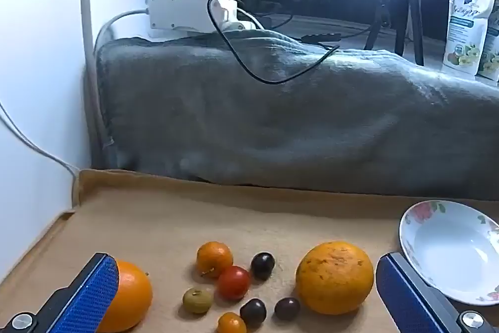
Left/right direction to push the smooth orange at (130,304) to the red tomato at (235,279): right.
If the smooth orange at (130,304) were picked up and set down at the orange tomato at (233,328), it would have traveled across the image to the right.
